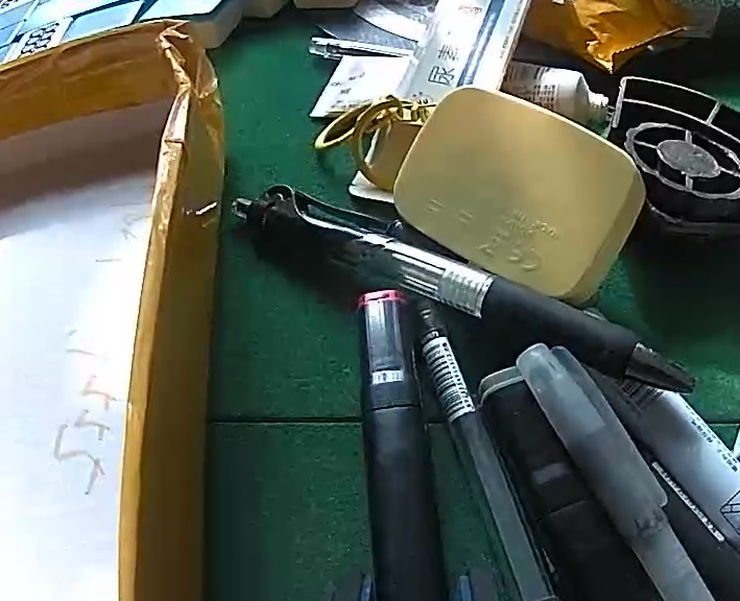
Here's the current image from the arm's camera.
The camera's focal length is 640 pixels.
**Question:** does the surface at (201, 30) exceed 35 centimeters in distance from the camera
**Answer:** No

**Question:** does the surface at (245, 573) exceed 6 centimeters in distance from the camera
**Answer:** Yes

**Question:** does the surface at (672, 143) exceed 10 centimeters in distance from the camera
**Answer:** Yes

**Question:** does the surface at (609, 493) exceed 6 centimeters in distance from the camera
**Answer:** Yes

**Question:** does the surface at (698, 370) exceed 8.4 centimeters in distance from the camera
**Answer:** Yes

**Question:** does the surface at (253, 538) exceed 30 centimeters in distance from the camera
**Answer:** No

